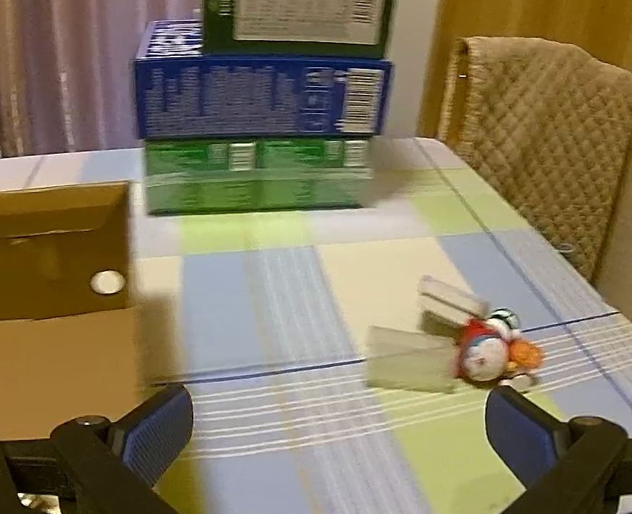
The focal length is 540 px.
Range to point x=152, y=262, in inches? Roughly 21.4in.
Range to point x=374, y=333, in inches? Roughly 17.9in.
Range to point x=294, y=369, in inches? Roughly 17.3in.
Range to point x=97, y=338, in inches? Roughly 17.3in.
